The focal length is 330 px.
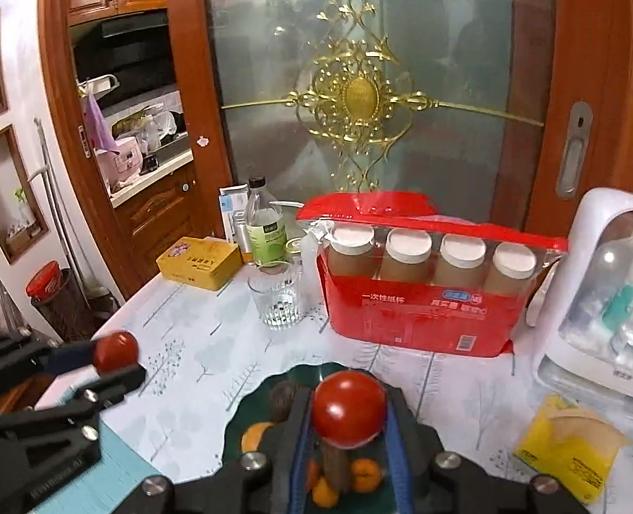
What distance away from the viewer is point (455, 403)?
15.07 inches

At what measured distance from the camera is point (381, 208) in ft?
1.252

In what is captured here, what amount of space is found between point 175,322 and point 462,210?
56.5cm

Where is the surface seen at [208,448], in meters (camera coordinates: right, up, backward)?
(-0.151, -0.246, -0.368)

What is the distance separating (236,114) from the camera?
0.629m

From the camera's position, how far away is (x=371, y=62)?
463mm

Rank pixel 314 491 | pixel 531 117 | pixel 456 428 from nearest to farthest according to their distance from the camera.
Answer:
pixel 314 491 → pixel 456 428 → pixel 531 117

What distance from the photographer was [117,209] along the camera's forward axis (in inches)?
49.37

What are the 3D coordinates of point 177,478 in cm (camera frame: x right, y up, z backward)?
(-19.2, -27.6, -33.1)

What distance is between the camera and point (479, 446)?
325mm

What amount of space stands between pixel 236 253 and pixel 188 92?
37.8 cm

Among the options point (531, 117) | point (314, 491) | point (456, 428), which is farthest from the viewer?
point (531, 117)

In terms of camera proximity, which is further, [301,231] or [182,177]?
[182,177]

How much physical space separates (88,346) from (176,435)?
29.3 cm

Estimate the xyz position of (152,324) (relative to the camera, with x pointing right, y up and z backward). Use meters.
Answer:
(-0.324, -0.120, -0.581)

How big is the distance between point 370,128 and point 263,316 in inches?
14.36

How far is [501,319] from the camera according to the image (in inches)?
14.68

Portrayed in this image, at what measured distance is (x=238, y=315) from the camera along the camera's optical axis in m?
0.576

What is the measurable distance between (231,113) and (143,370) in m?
0.590

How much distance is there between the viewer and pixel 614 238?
298 millimetres

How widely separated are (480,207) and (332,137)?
29.0 cm

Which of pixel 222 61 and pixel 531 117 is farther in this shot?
pixel 222 61
